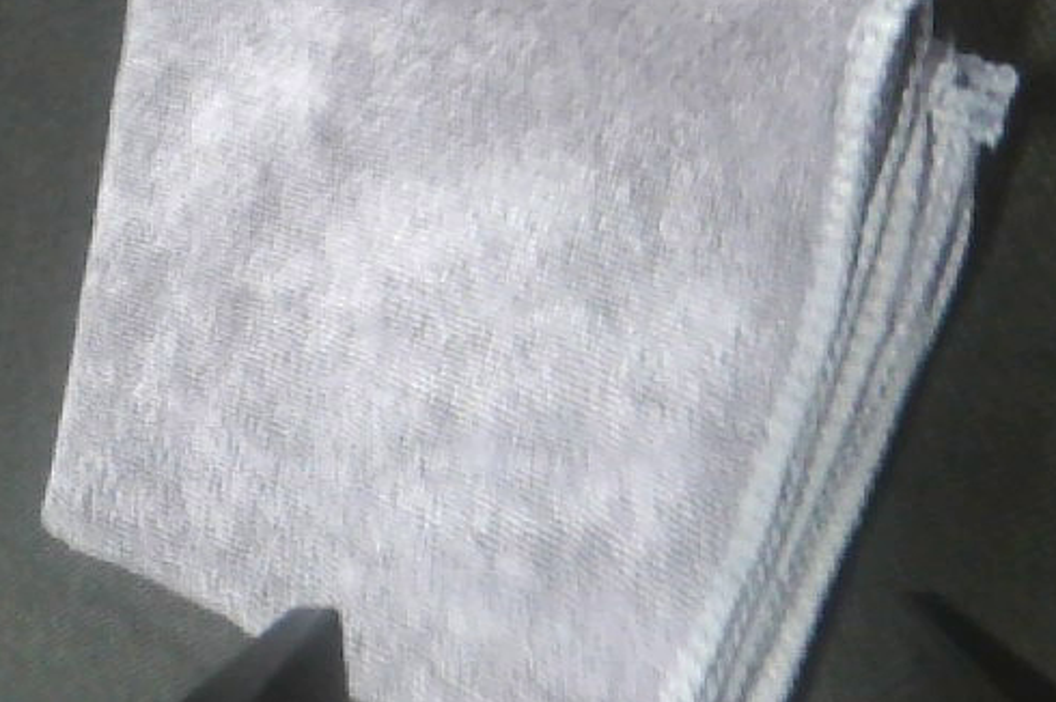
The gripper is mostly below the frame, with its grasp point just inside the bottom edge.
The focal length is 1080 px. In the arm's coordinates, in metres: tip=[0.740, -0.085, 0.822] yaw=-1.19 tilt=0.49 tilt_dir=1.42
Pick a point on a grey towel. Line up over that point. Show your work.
Grey towel: at (526, 248)
Spot straight below the gripper: (744, 558)
Offset right in the image ≈ -0.040 m
Offset up in the image ≈ 0.050 m
Image right, in the arm's axes = (cos(yaw), sin(yaw)) = (cos(-1.19), sin(-1.19)) = (0.372, -0.928)
Image up, in the arm's axes = (-sin(yaw), cos(yaw)) = (0.928, 0.372)
Move = offset right × image right + offset up × image up = -0.040 × (0.372, -0.928) + 0.050 × (0.928, 0.372) = (0.032, 0.056) m
New position = tip + move = (0.740, -0.085) + (0.032, 0.056) = (0.772, -0.029) m
Distance to move = √(0.032² + 0.056²) = 0.064 m
Lined up before the move (within 0.02 m)? 0.064 ≥ 0.02, so no
